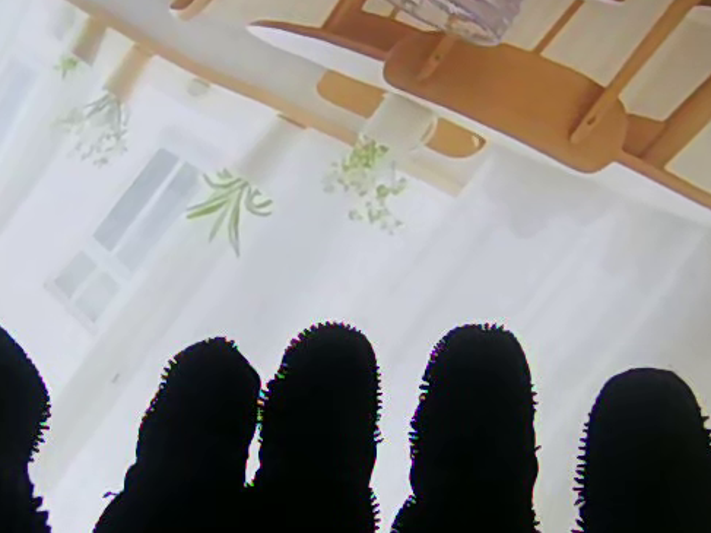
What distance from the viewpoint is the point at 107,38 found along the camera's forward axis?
732 millimetres

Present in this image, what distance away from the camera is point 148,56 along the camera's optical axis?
712 millimetres

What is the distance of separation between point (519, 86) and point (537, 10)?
0.058 meters

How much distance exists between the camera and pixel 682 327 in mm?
440

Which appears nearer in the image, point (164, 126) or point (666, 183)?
point (666, 183)

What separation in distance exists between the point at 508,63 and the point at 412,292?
0.165 metres

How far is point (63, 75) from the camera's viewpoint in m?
0.739

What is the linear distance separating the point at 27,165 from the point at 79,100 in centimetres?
7.8

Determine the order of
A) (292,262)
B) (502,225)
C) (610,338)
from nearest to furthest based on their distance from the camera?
1. (610,338)
2. (502,225)
3. (292,262)

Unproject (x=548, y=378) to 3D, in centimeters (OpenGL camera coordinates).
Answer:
(10.5, -6.3, -45.1)

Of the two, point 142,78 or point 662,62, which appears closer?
point 662,62

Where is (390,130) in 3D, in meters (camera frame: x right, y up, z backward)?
(0.021, 0.089, -0.560)

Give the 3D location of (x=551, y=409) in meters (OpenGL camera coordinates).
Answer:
(0.105, -0.079, -0.443)

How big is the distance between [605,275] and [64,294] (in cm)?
41.1

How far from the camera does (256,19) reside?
67.2 centimetres

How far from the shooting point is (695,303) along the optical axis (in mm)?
443

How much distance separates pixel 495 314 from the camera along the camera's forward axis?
0.477m

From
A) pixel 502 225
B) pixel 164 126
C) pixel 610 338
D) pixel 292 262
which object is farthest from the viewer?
pixel 164 126

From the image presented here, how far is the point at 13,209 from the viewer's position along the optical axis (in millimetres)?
715

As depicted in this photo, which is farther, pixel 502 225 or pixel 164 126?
pixel 164 126

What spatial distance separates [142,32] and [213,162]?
17.9 centimetres

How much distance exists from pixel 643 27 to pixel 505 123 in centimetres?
9.7

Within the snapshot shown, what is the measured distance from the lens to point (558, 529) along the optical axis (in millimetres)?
416
